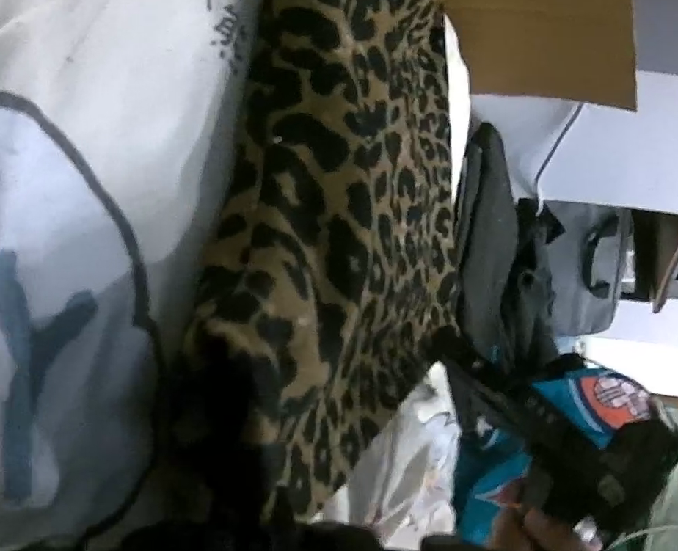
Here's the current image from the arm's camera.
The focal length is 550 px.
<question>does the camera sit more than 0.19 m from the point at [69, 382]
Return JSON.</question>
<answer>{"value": false}</answer>
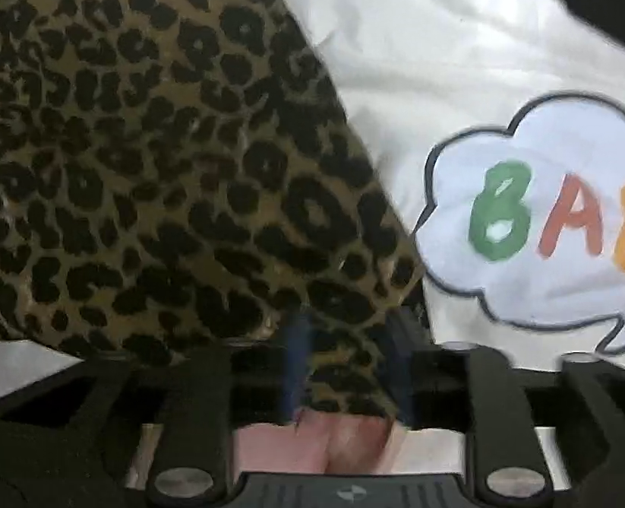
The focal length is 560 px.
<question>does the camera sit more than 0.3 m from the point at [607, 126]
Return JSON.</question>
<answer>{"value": false}</answer>
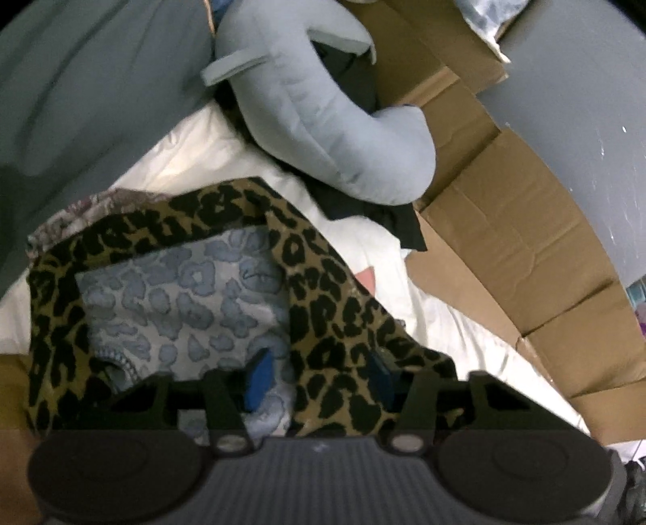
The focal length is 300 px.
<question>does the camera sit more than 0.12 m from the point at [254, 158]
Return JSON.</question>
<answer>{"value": true}</answer>
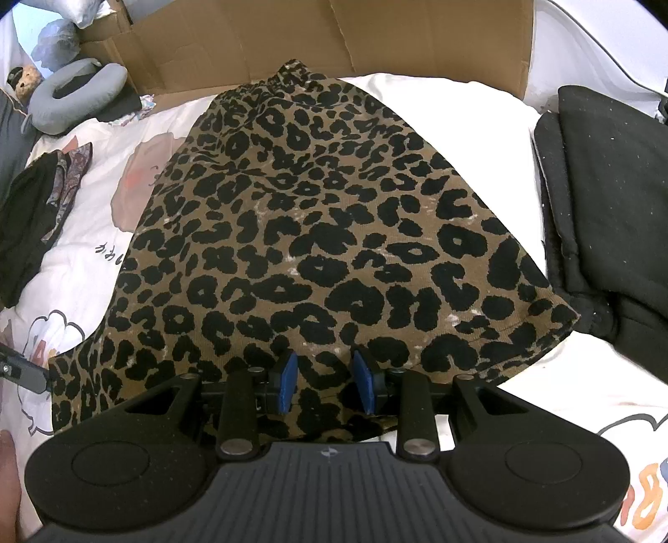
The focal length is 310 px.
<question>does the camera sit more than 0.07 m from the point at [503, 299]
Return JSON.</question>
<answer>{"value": true}</answer>
